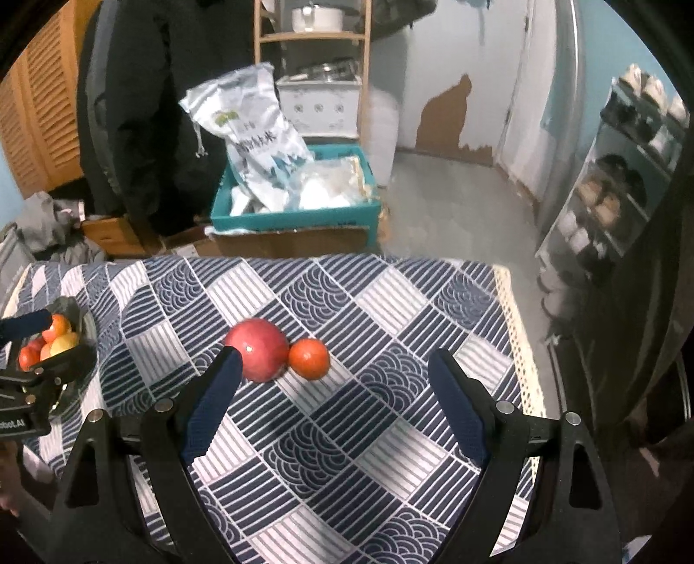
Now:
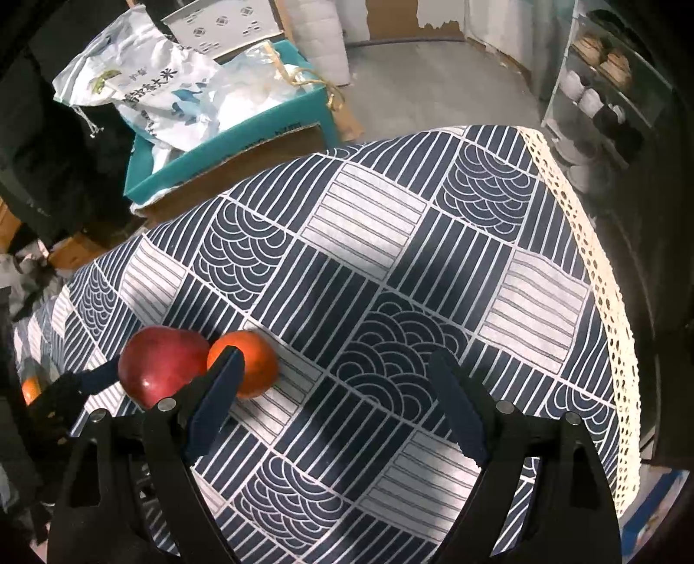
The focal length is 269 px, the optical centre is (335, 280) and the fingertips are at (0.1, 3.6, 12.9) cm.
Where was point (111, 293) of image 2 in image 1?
[198, 287]
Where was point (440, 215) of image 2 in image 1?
[433, 309]
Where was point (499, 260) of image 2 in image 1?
[460, 339]
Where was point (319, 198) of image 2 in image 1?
[371, 282]
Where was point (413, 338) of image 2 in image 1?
[405, 368]
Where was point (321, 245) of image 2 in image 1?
[365, 308]
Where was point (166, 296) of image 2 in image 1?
[251, 307]
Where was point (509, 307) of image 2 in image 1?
[461, 363]
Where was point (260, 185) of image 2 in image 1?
[338, 264]
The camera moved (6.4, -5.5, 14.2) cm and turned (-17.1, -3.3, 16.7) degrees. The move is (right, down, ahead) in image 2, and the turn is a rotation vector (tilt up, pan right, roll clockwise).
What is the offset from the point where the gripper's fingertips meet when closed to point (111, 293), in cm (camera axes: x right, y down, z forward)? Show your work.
In image 1: (198, 287)
Lens distortion: too large to triangulate
Depth ≈ 21.9 cm
Right of the camera ≈ -24.7 cm
Down from the camera ≈ 1.4 cm
From the fingertips = (right, down, depth) - fingertips = (-24.7, 1.4, 21.9) - (0.1, 3.6, 12.9) = (-24.8, -2.2, 9.0) cm
If I closed now, would that point be between the fingertips? no
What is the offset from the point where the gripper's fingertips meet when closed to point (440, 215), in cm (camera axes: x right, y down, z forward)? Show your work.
In image 1: (433, 309)
Lens distortion: too large to triangulate
Depth ≈ 18.7 cm
Right of the camera ≈ 7.9 cm
Down from the camera ≈ -4.9 cm
From the fingertips = (right, down, depth) - fingertips = (7.9, -4.9, 18.7) - (0.1, 3.6, 12.9) = (7.8, -8.5, 5.8) cm
If I closed now, would that point be between the fingertips? no
